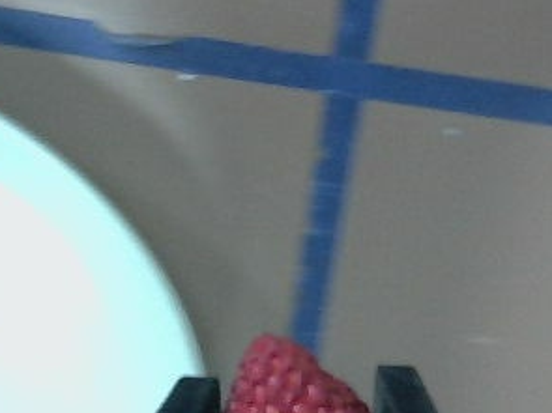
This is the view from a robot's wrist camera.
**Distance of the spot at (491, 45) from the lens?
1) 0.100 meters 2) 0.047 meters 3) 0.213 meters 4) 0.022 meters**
3

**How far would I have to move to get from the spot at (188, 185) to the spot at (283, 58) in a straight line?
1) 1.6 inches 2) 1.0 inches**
1

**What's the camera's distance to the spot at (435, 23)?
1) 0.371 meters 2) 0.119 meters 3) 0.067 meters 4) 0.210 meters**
4

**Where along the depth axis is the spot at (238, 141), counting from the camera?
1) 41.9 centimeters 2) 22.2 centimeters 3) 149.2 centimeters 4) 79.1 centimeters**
2

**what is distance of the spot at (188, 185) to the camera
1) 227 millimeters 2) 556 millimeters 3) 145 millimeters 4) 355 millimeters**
1

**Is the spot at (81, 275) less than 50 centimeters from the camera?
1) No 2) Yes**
2

